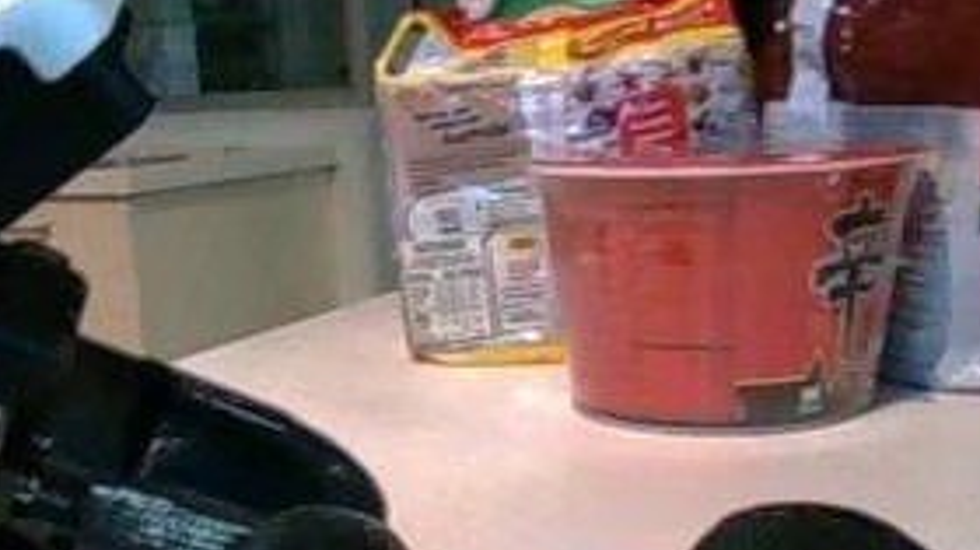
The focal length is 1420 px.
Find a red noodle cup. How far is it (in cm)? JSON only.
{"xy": [729, 282], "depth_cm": 42.9}
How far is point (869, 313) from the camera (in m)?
0.450
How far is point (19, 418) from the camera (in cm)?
22.8
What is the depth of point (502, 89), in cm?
54.2
